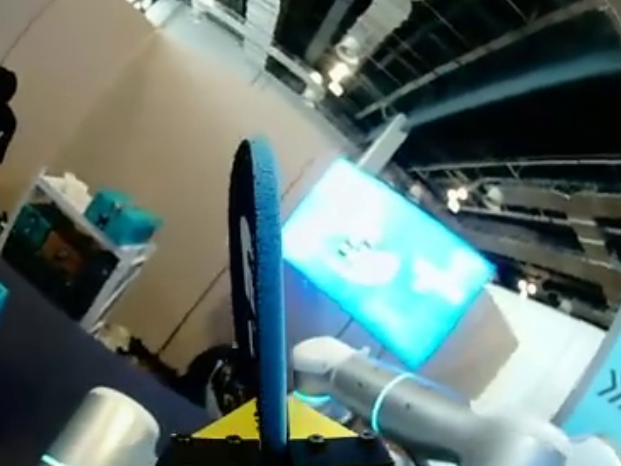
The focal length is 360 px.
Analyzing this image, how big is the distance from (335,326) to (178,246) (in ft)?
3.540

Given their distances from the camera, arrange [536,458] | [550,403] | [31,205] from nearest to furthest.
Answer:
[536,458] < [31,205] < [550,403]

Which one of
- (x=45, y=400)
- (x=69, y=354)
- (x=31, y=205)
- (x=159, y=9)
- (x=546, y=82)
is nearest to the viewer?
(x=45, y=400)

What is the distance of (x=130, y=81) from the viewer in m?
2.092

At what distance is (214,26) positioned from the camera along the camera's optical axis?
6791mm

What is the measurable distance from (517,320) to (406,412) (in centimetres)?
320.5

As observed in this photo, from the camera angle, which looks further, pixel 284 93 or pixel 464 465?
pixel 284 93

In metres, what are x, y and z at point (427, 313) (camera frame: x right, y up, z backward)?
(0.563, -0.373, -1.634)

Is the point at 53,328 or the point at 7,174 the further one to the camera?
the point at 7,174

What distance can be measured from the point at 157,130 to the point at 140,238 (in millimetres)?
755

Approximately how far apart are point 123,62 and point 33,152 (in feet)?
2.870

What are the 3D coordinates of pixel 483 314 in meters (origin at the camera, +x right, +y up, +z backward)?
(1.206, -0.538, -2.247)

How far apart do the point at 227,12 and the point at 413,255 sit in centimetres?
694.1

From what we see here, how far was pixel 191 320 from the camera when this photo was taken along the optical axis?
2.161 metres

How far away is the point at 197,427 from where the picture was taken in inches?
31.33

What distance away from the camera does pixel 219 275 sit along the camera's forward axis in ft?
7.113

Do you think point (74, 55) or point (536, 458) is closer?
point (536, 458)

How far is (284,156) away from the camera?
2210 millimetres

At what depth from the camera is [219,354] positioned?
166.1 cm

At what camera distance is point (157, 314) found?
2.134m

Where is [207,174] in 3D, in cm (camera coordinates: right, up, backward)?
(-63.1, 36.5, -215.1)

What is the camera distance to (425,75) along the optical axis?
18.475 feet

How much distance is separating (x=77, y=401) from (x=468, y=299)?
5.288 feet
